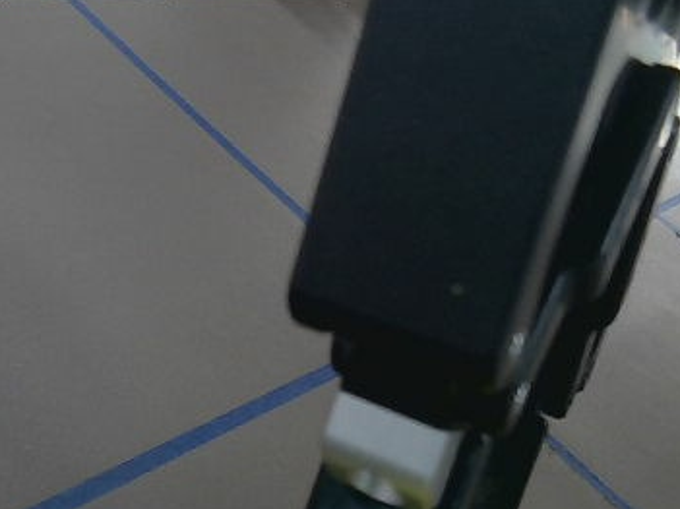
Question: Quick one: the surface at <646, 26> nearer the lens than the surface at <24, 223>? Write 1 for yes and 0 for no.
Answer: 1

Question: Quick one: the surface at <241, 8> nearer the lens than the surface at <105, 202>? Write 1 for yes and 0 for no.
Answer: 0

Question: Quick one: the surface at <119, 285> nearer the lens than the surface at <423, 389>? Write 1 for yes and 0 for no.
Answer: 0

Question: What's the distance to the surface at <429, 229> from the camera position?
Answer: 11.1 cm.

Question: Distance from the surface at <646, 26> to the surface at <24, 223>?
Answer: 43.1 cm.

